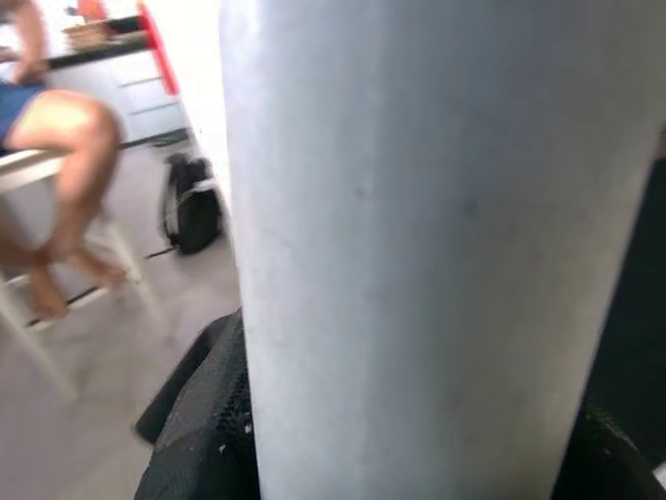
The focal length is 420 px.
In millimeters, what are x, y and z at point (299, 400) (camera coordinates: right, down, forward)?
(-5, 21, 57)

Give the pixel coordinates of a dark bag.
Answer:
(194, 208)

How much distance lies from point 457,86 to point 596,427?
5.4 centimetres

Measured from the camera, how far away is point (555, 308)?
0.172 feet

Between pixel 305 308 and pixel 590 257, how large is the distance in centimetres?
3.6

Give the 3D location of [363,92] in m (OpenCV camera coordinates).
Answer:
(0.003, -0.016, 0.044)

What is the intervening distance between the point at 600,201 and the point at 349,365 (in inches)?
1.43

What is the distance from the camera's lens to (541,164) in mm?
45

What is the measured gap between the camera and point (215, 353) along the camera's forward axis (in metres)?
0.068

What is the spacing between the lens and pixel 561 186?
47 mm

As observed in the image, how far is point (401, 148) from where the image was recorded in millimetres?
45

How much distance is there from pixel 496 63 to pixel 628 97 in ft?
0.052

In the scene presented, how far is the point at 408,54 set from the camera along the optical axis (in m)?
0.043

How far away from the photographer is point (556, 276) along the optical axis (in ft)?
0.166

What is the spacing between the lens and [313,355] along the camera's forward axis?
0.055m
